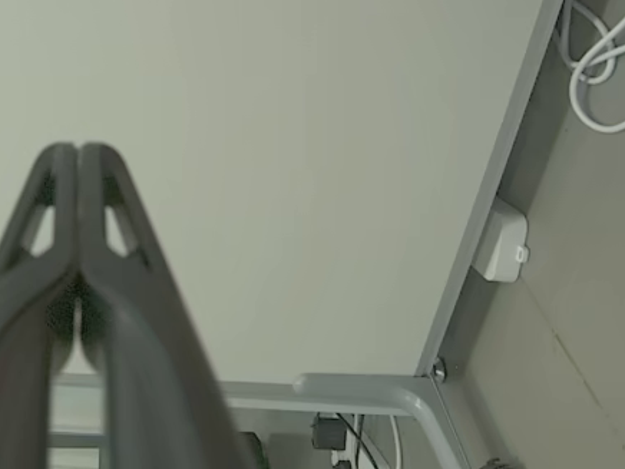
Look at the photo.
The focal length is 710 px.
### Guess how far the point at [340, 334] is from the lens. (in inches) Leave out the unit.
40.8

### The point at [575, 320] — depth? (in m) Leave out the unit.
0.908

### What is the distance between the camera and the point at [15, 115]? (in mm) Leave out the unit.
715

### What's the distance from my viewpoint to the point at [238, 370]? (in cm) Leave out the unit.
104.4

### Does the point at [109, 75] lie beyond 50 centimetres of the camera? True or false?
True.

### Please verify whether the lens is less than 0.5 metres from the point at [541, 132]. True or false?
False.

